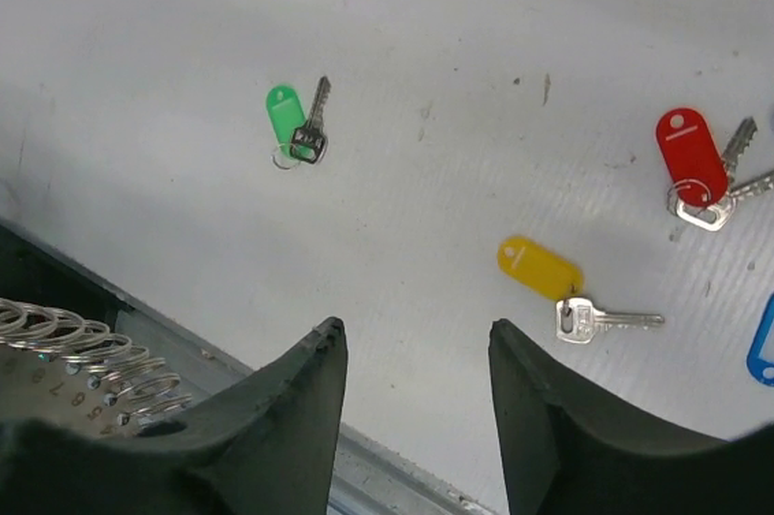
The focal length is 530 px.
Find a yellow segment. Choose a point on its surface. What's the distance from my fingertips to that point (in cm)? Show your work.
Where the fingertips would meet: pixel (418, 330), depth ≈ 14.9 cm
Yellow segment: pixel (523, 260), depth ≈ 28.8 cm
Ahead = object depth - fingertip depth = 28.8 - 14.9 = 13.9 cm
Right of the fingertips ≈ 5.5 cm
Down from the fingertips ≈ -2.2 cm
Straight-line distance = sqrt(ahead^2 + right^2 + down^2) = sqrt(13.9^2 + 5.5^2 + (-2.2)^2) = 15.1 cm
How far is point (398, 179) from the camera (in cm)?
31.3
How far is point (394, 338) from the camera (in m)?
0.325
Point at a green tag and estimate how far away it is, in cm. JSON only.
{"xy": [282, 103], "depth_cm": 33.6}
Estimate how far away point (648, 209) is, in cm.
26.2
